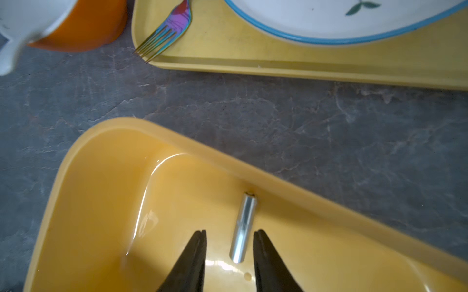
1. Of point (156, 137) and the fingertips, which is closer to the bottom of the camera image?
the fingertips
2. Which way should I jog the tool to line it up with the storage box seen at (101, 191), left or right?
left
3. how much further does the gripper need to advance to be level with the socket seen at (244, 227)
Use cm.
around 2.0 cm
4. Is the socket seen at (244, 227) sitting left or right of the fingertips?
right
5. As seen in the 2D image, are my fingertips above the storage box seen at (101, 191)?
no
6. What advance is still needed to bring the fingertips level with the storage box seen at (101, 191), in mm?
around 26 mm
